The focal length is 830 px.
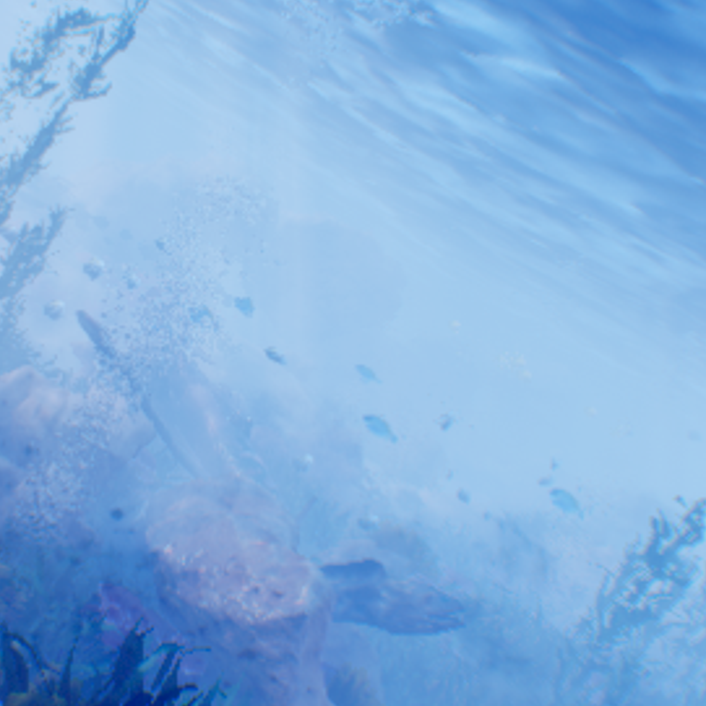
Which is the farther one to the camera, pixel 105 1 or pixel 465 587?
pixel 105 1

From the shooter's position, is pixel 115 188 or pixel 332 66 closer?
pixel 332 66

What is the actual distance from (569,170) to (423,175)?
1257 centimetres

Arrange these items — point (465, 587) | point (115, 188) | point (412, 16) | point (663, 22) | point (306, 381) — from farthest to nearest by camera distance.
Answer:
point (306, 381), point (115, 188), point (465, 587), point (412, 16), point (663, 22)

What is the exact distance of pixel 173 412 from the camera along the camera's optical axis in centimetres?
2307

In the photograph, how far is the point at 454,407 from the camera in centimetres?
5784

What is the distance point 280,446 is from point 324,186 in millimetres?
37901

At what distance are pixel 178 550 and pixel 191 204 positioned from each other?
30.0 metres

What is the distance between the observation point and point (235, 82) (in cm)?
4054

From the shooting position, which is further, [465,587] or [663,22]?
[465,587]

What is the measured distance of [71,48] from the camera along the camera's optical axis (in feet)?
209

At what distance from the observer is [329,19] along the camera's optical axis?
948 inches

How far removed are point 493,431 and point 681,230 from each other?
39.8m

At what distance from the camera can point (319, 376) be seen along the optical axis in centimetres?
4497

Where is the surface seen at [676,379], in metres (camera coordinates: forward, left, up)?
(56.07, -18.77, -1.18)

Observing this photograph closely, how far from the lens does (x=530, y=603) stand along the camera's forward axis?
1122 inches

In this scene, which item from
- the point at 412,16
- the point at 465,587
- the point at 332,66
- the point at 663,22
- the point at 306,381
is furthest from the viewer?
the point at 306,381

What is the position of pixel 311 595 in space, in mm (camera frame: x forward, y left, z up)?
(11973, 702, -3288)

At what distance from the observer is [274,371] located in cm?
3676

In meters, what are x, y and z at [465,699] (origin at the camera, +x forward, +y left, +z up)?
(18.25, -1.99, -6.85)

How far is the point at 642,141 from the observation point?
837 inches

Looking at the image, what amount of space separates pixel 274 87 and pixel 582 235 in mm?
14498

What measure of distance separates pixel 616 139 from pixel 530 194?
956cm
